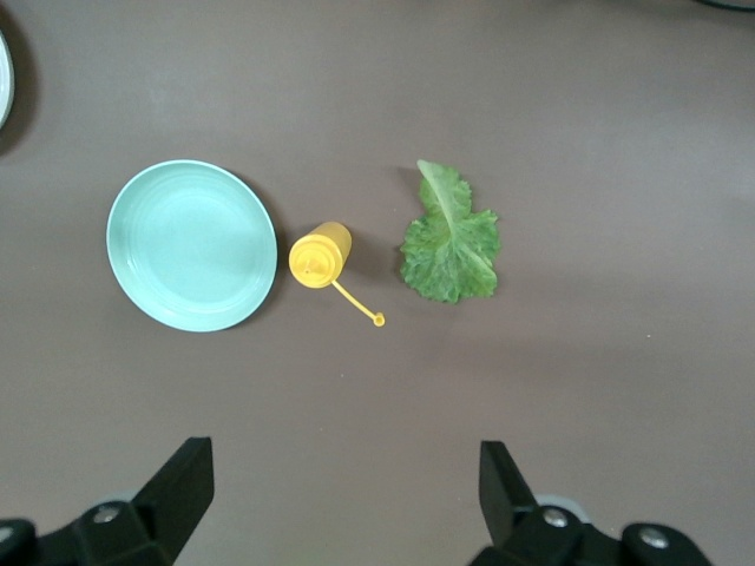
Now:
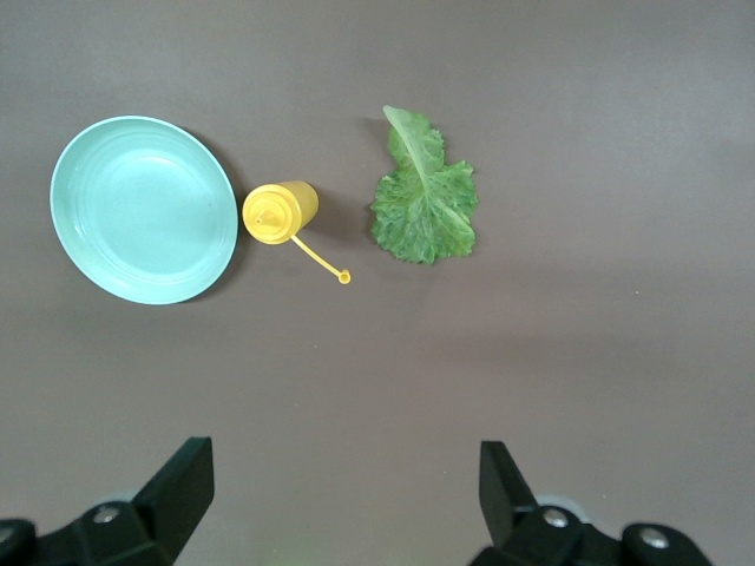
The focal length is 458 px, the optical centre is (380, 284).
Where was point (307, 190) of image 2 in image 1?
[342, 232]
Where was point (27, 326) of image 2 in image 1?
[75, 345]
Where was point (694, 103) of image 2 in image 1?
[707, 163]
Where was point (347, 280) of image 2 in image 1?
[381, 322]
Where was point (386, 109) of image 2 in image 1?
[420, 162]
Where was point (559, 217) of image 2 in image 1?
[577, 263]
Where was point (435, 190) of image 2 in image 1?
[462, 236]
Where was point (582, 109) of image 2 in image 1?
[601, 165]
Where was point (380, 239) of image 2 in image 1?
[407, 279]
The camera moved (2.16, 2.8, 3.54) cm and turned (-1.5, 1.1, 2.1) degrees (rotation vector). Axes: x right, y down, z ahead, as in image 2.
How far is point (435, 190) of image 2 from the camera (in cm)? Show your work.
Same point in image 1: (462, 236)
Lens distortion: small
With the camera's turn undone = (462, 236) rotated by (1.5, -1.1, -2.1) degrees = (451, 221)
Shift in y = 221 - 190 = 31 px
Pixels from centre = 221 - 284 = -63 px
Depth = (focal length × move down - pixels from centre × move ahead) / shift = (458 × 2.8 - (-63) × 3.54) / 31 = (1282.4 - (-223.02)) / 31 = 1505.42 / 31 = 48.6 cm
